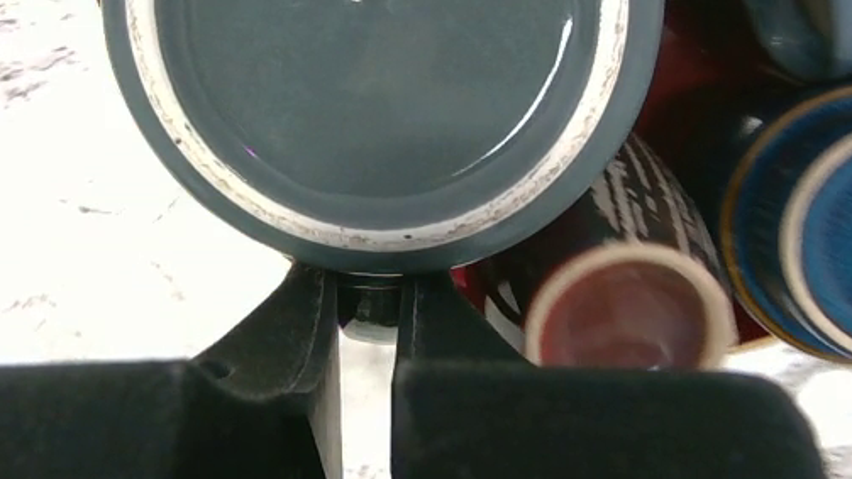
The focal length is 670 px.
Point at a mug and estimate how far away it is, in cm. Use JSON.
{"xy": [818, 185], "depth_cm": 12.9}
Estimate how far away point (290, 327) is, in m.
0.09
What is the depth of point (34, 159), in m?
0.22
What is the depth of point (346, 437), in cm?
24.4
